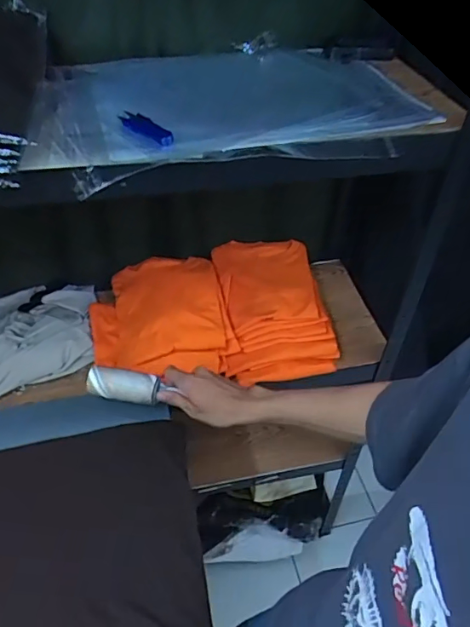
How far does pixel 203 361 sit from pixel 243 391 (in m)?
0.208

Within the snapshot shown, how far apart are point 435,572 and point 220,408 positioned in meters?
0.405

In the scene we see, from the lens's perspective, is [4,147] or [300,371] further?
[300,371]

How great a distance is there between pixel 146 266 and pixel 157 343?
0.198 m

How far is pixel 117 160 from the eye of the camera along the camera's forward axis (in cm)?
53.0

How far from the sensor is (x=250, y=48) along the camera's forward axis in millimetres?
773

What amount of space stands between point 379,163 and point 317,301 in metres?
0.369

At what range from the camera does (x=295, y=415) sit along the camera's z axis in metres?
0.650

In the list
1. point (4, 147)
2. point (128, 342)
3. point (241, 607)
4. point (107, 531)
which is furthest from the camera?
point (241, 607)

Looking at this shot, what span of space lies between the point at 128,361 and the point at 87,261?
293 millimetres

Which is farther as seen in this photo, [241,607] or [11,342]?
[241,607]

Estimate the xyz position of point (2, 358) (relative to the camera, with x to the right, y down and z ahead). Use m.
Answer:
(-0.416, 0.080, 0.878)

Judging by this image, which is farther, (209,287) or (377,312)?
(377,312)

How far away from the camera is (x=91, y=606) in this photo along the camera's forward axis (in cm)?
60.7

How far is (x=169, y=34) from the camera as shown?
0.868 m

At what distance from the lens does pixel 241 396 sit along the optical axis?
692 millimetres

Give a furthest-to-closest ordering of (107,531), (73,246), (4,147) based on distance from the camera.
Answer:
(73,246)
(107,531)
(4,147)

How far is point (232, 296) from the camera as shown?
3.273ft

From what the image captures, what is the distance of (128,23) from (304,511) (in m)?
1.343

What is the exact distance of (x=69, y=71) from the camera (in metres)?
0.708

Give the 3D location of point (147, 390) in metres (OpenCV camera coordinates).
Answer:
(-0.133, 0.118, 0.746)

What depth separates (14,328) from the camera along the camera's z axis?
95.3cm

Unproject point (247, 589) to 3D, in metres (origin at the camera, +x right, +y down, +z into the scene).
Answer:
(0.037, 0.831, 1.473)
